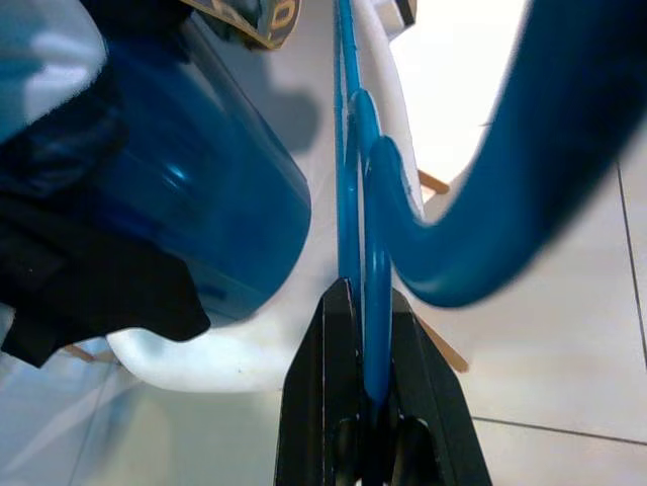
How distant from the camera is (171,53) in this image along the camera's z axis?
10.84 inches

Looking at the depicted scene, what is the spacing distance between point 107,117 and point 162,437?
88.6cm

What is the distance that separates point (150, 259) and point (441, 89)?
788 millimetres

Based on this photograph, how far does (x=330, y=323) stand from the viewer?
81 millimetres

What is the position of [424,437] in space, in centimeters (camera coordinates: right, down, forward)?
(1.5, 3.1, 6.3)

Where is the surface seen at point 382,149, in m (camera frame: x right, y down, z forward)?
(0.010, -0.015, 0.074)

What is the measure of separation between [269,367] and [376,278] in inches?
13.84

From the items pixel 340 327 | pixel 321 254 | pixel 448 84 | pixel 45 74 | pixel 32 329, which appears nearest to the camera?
pixel 340 327

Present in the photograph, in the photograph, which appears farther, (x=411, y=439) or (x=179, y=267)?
(x=179, y=267)

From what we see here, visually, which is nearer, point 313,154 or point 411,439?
point 411,439

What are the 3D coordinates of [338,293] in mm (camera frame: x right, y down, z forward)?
(3, 13, 92)

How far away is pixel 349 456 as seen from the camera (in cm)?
6.4

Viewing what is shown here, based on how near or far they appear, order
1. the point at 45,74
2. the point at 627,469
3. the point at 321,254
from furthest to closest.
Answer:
the point at 627,469
the point at 321,254
the point at 45,74

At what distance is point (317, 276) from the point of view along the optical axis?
395 mm

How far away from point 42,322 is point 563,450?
645mm

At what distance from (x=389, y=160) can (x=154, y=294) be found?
0.201 metres

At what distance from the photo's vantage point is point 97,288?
0.700 ft

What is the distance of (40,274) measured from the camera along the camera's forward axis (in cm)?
19.1

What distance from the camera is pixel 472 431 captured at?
0.064m

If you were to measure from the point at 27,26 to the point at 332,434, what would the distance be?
15.1cm

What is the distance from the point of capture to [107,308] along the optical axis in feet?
0.739

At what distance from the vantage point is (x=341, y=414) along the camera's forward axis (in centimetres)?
6.3

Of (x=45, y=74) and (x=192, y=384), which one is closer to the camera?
(x=45, y=74)
